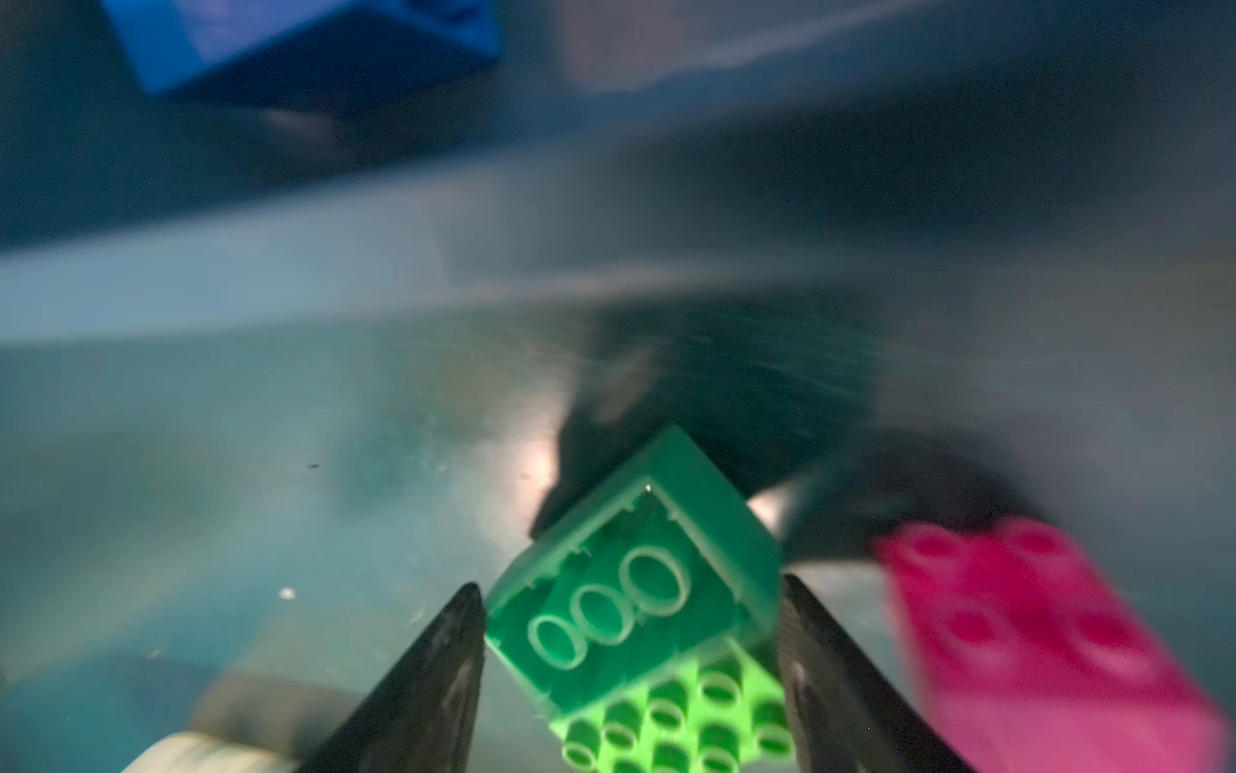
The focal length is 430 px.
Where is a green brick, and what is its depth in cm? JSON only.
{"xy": [646, 583], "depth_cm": 8.0}
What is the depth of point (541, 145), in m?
0.080
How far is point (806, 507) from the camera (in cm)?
9.2
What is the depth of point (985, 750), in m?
0.062
